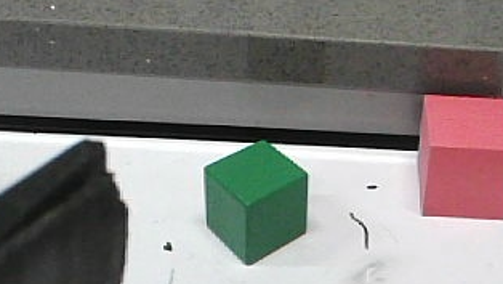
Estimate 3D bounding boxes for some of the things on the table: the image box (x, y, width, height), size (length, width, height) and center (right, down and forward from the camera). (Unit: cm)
green block: [203, 141, 105, 124]; [4.9, 4.9, 5.0]; [0.4, 4.1, 52.4] cm

